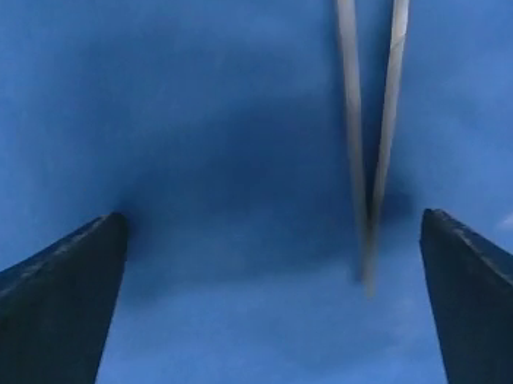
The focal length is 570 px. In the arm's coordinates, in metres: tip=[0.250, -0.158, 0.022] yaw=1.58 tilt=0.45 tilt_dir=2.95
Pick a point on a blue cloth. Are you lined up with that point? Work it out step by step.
Blue cloth: pixel (84, 15)
Spot straight below the gripper: (273, 211)
Error right in the picture ≈ -0.042 m
Error up in the picture ≈ 0.053 m
Picture right, in the arm's axes = (cos(yaw), sin(yaw)) = (cos(1.58), sin(1.58)) = (-0.009, 1.000)
Picture up, in the arm's axes = (-sin(yaw), cos(yaw)) = (-1.000, -0.009)
Move = error right * picture right + error up * picture up = -0.042 * (-0.009, 1.000) + 0.053 * (-1.000, -0.009) = (-0.053, -0.042) m
New position = tip + move = (0.250, -0.158) + (-0.053, -0.042) = (0.197, -0.200) m
Distance to move = sqrt((-0.053)^2 + (-0.042)^2) = 0.068 m
Lined up (within 0.02 m)? 0.068 >= 0.02, so no
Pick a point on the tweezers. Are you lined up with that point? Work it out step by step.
Tweezers: pixel (366, 209)
Spot straight below the gripper: (273, 211)
Error right in the picture ≈ 0.025 m
Error up in the picture ≈ -0.001 m
Picture right, in the arm's axes = (cos(yaw), sin(yaw)) = (cos(1.58), sin(1.58)) = (-0.009, 1.000)
Picture up, in the arm's axes = (-sin(yaw), cos(yaw)) = (-1.000, -0.009)
Move = error right * picture right + error up * picture up = 0.025 * (-0.009, 1.000) + (-0.001) * (-1.000, -0.009) = (0.001, 0.025) m
New position = tip + move = (0.250, -0.158) + (0.001, 0.025) = (0.251, -0.133) m
Distance to move = sqrt(0.001^2 + 0.025^2) = 0.025 m
Lined up (within 0.02 m)? 0.025 >= 0.02, so no
